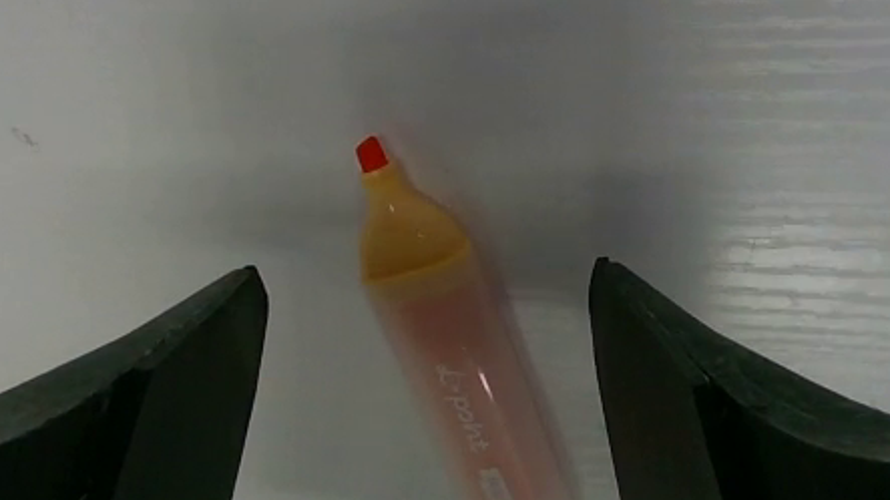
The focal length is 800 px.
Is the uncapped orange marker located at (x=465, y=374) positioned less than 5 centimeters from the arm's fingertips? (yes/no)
Yes.
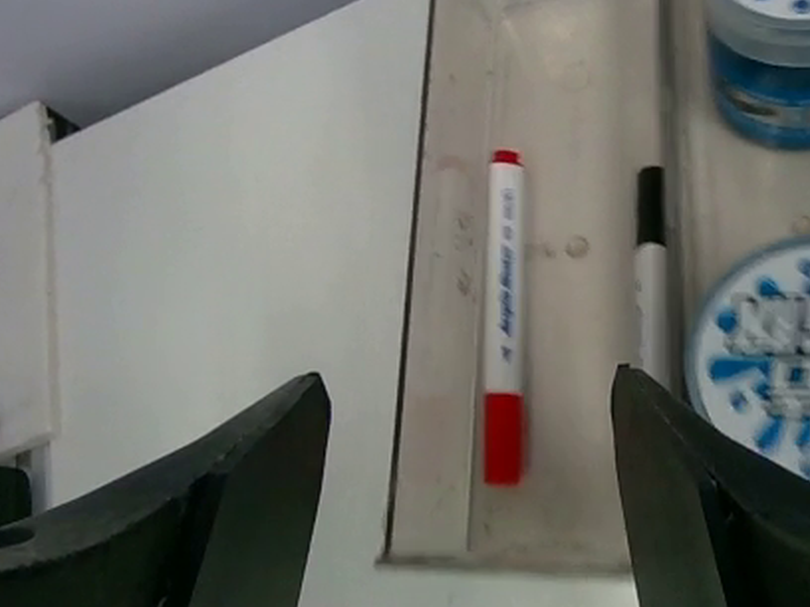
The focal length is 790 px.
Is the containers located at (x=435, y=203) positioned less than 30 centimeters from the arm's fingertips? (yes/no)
Yes.
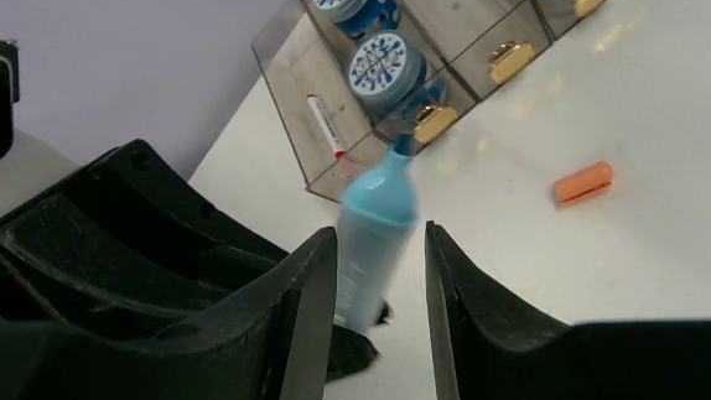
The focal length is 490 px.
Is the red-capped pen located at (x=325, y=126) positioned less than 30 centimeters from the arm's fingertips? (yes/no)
No.
